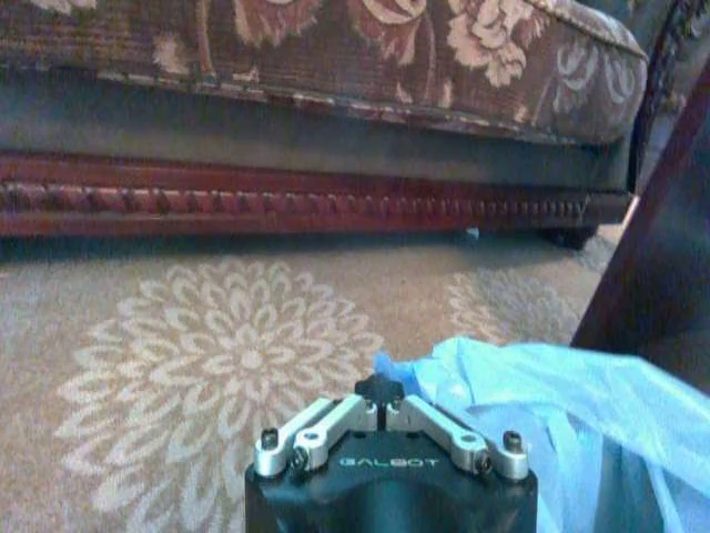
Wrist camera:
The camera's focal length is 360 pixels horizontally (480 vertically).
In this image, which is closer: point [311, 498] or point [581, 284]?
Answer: Point [311, 498]
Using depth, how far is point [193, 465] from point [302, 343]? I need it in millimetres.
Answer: ~214 mm
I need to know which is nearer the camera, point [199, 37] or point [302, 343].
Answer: Point [199, 37]
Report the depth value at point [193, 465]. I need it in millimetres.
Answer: ~405 mm
